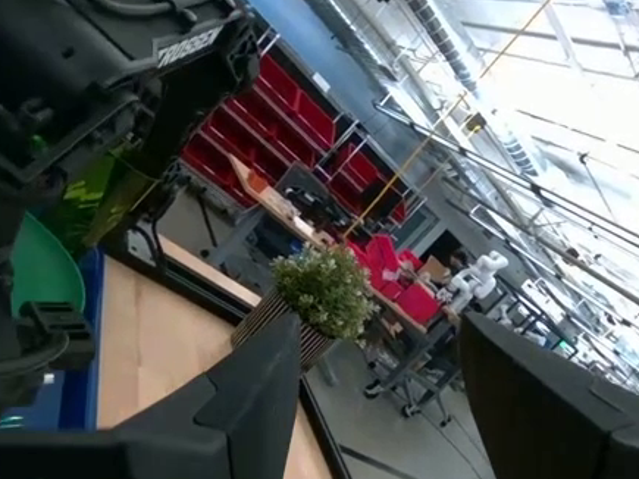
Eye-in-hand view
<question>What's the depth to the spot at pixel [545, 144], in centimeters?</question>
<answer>511.6 centimeters</answer>
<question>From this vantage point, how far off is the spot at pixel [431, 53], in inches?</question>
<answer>197.3 inches</answer>
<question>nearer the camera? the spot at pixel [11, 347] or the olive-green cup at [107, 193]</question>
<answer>the spot at pixel [11, 347]</answer>
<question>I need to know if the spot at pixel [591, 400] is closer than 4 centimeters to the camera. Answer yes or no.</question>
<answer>no</answer>
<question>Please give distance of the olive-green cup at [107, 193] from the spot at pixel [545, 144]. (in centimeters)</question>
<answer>540.6 centimeters</answer>
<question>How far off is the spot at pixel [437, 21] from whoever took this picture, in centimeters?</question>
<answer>470.0 centimeters</answer>
